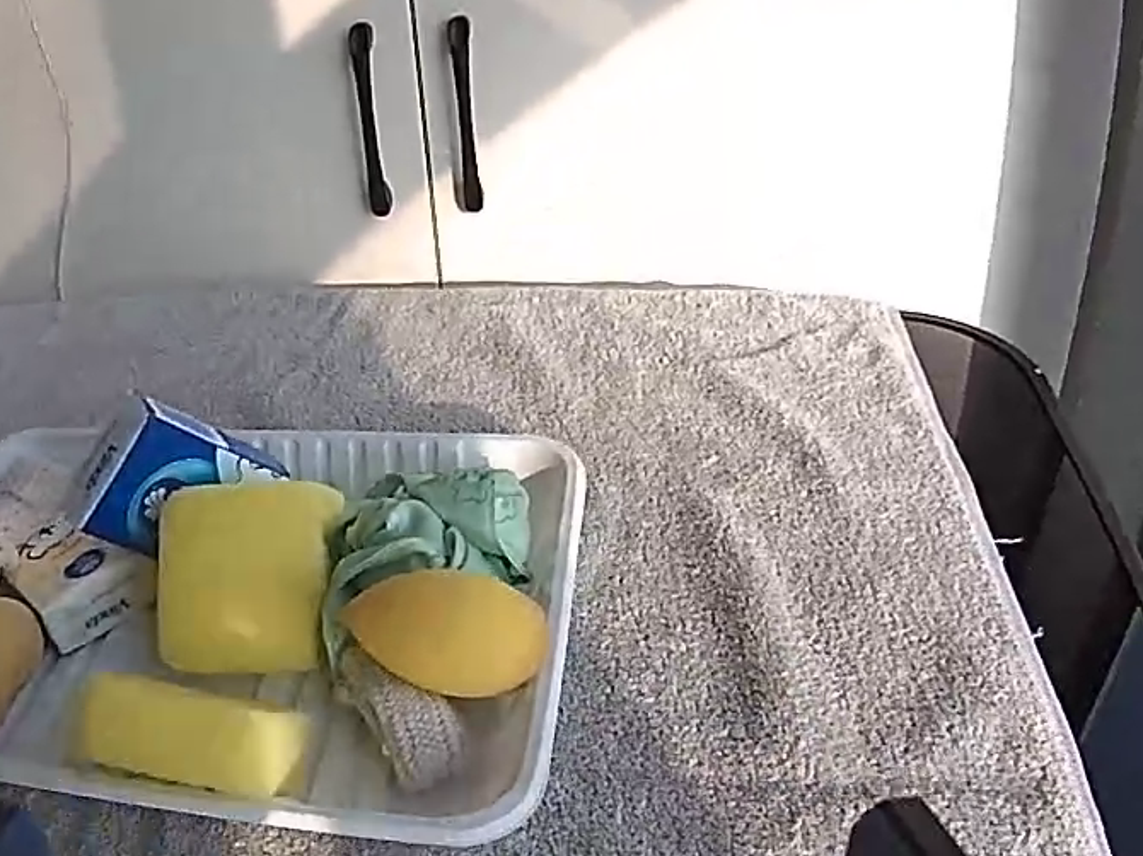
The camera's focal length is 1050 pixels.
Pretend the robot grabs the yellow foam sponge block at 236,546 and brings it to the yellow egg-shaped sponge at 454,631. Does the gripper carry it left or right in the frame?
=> right
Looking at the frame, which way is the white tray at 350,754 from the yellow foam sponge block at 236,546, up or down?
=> down
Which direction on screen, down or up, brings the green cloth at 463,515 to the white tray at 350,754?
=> down
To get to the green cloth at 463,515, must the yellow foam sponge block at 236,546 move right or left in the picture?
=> right
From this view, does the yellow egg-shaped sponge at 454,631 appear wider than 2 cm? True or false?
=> True.
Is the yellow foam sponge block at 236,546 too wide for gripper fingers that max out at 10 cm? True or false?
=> False.
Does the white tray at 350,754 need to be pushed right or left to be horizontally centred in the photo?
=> right
